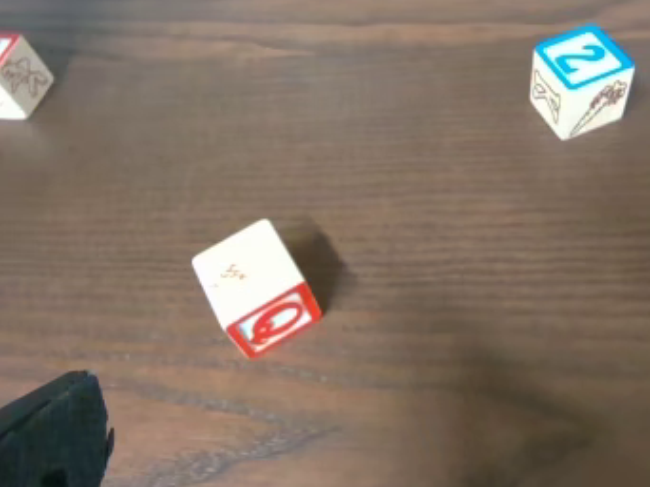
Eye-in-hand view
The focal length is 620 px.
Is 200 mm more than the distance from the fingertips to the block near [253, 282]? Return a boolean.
True
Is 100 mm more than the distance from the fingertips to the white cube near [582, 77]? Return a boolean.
False
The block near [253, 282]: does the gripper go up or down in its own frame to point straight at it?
Down
